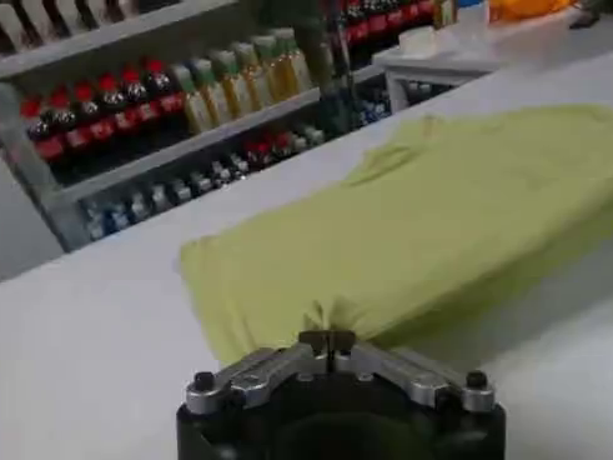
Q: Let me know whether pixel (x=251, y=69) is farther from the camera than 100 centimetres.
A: yes
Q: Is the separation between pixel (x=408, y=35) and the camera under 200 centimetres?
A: yes
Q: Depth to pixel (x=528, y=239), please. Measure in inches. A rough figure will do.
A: 13 inches
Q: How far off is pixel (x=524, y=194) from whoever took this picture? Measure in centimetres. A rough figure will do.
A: 40 centimetres
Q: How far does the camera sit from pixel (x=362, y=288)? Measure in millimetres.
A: 349 millimetres
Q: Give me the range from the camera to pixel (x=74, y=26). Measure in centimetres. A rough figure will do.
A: 111 centimetres
